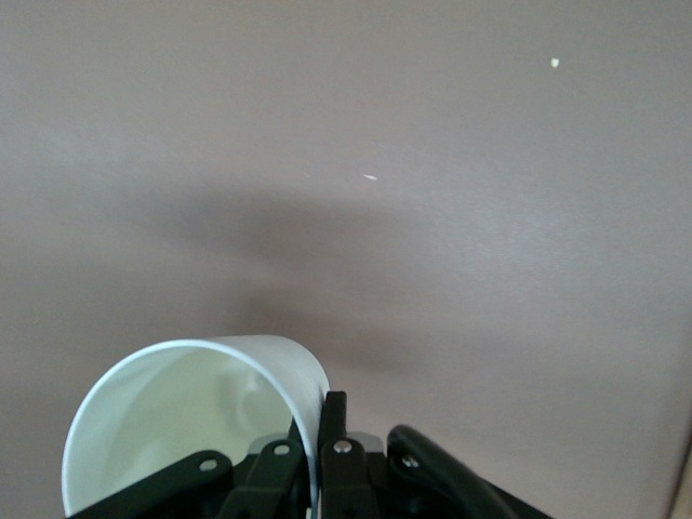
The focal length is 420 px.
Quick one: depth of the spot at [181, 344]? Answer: 12.9 centimetres
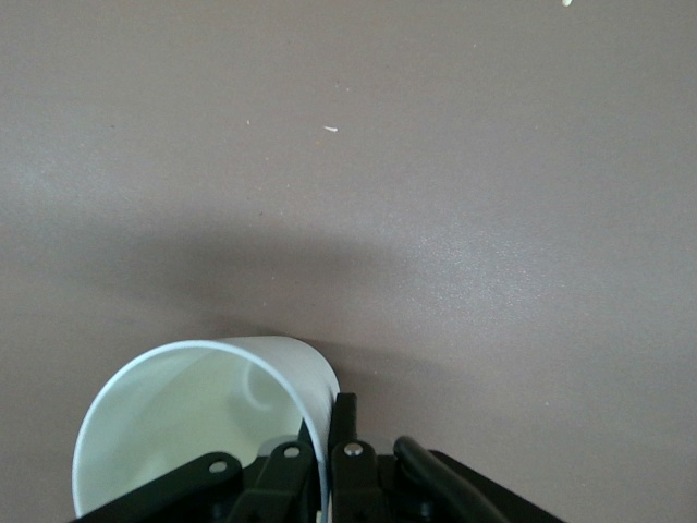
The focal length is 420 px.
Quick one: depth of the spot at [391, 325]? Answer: 19.5 centimetres
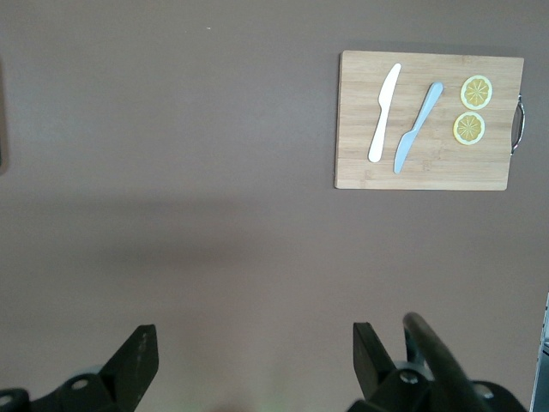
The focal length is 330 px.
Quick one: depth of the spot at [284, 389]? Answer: 67.7 centimetres
